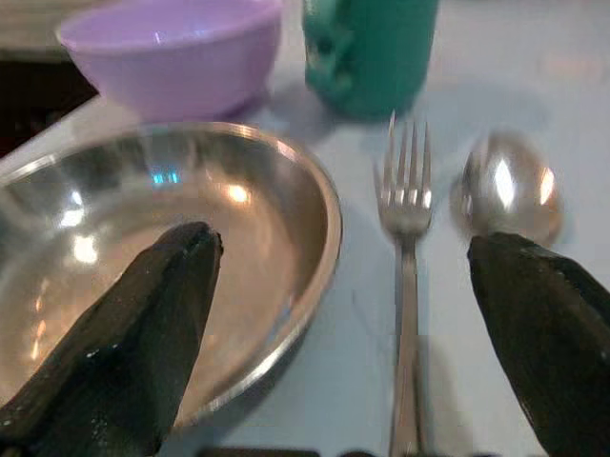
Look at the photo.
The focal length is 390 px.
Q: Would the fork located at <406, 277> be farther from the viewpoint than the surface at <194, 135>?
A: No
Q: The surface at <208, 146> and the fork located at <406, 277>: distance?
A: 0.11 metres
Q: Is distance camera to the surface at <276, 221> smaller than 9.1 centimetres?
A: No
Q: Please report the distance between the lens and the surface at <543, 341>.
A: 0.07 metres
